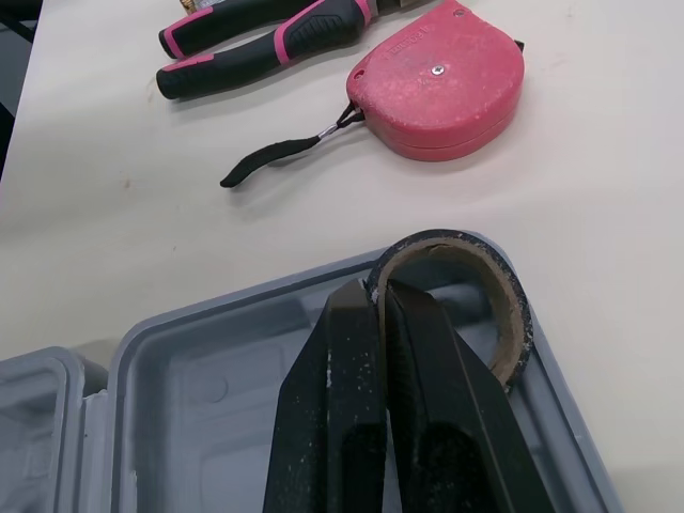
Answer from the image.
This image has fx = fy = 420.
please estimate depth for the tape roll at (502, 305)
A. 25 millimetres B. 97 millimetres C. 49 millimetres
B
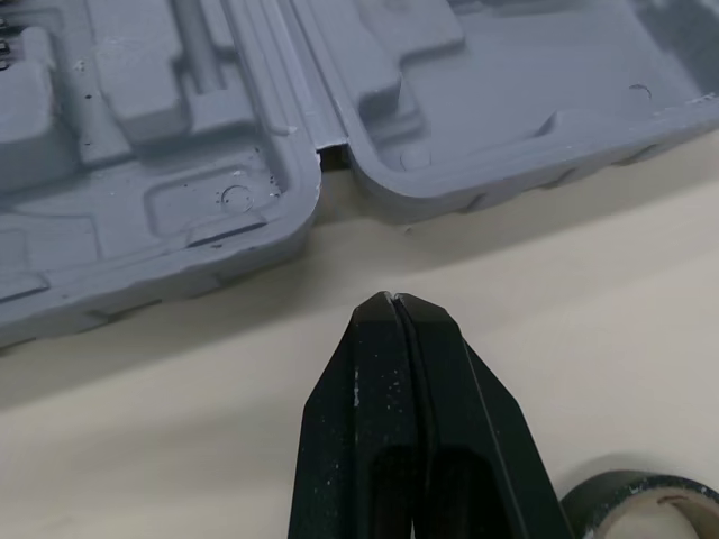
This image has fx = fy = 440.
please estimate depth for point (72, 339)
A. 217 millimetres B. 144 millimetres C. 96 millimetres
C
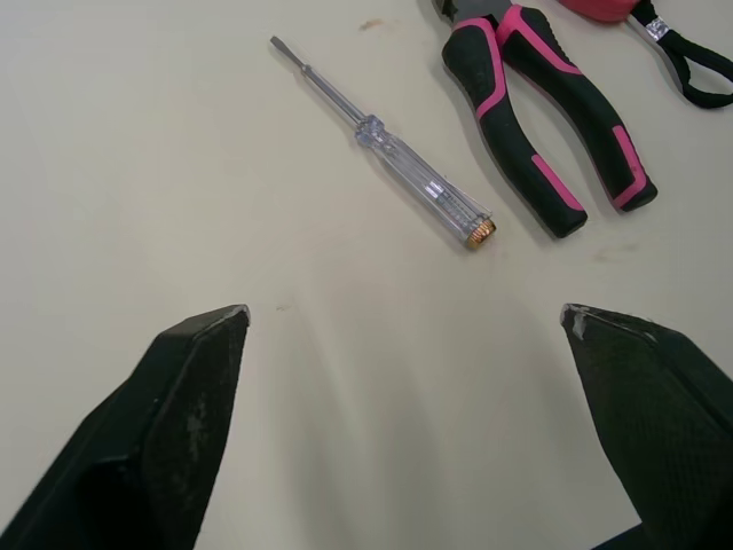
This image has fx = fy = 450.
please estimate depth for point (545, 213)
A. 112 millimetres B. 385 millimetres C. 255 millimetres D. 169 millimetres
D
